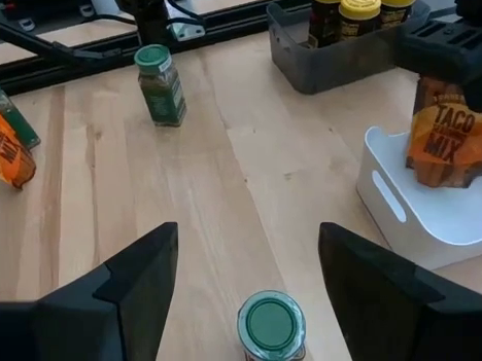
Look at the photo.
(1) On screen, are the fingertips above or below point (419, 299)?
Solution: above
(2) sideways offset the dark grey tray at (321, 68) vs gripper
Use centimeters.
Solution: right: 13 cm
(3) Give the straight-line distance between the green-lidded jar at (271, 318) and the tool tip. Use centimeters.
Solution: 14 cm
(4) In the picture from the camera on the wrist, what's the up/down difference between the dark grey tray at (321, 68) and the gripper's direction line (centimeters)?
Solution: up: 3 cm
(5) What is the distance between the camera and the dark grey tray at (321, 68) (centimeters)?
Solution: 45 cm
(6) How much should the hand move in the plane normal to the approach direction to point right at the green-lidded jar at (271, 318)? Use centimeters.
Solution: right: 3 cm, then down: 11 cm
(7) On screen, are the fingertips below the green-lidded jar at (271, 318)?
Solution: no
